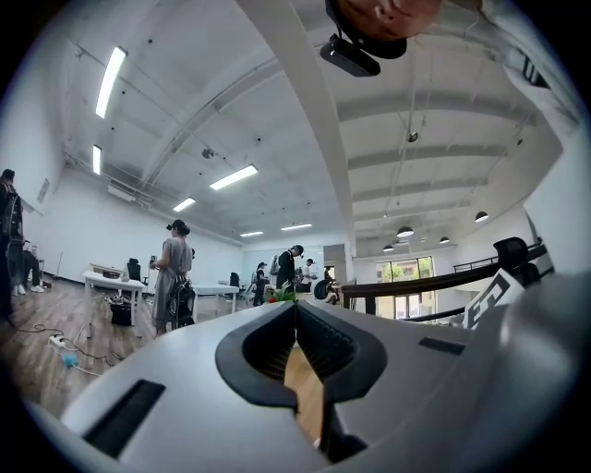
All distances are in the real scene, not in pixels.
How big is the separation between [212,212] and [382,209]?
7190 millimetres

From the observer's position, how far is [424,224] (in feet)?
18.073

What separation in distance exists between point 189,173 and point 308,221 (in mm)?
4874

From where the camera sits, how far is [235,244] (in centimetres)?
676.8

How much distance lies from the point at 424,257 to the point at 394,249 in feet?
5.788

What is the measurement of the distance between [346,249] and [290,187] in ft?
11.347

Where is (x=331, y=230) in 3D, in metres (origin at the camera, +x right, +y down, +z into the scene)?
(1.585, -0.182, 5.890)

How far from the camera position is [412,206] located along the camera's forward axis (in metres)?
4.720

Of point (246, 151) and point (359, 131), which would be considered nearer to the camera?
point (359, 131)

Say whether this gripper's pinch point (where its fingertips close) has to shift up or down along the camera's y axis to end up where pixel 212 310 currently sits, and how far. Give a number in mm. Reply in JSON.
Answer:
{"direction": "down", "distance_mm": 2140}

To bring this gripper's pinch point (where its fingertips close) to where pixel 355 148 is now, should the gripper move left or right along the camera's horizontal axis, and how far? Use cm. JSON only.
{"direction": "right", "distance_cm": 138.4}

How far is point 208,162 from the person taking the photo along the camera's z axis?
117.22 inches

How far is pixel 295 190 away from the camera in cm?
436.7

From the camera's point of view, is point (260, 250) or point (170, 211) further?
point (260, 250)

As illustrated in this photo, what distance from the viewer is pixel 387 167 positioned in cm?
321.9

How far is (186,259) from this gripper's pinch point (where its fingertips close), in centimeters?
191.8

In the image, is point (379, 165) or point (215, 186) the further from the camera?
point (379, 165)

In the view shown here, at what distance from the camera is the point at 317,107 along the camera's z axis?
0.797 m

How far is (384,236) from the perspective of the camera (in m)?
6.406

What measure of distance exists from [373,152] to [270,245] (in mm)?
5448

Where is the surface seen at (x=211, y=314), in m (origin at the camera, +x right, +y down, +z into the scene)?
(-2.256, 2.147, 3.117)

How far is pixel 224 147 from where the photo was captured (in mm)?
2640

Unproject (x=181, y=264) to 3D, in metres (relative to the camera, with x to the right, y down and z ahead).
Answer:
(-1.353, 0.358, 1.377)

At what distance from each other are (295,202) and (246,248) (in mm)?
3683

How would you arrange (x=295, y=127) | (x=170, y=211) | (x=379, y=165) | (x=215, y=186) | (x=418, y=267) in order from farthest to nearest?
1. (x=418, y=267)
2. (x=170, y=211)
3. (x=379, y=165)
4. (x=215, y=186)
5. (x=295, y=127)

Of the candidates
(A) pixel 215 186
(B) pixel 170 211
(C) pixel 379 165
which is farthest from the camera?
(B) pixel 170 211

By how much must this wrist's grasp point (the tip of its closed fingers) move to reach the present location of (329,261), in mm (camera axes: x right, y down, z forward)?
(1450, 1114, 5711)
